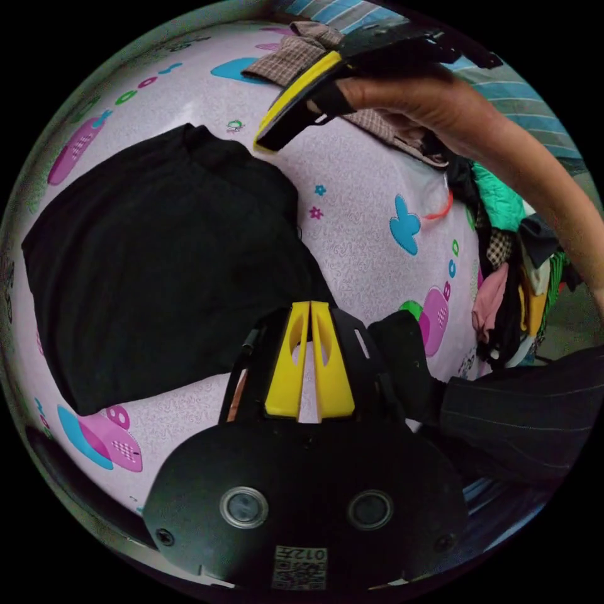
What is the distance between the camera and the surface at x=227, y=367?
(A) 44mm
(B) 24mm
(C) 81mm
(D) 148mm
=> D
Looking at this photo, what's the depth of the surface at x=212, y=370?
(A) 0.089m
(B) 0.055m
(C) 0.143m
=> C
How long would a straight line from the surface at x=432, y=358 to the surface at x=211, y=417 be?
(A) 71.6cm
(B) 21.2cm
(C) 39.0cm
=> C
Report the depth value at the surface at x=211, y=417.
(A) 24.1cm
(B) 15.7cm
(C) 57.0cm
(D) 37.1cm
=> B
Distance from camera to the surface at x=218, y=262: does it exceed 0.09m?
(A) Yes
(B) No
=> A
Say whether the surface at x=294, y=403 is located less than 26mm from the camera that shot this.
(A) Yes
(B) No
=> B
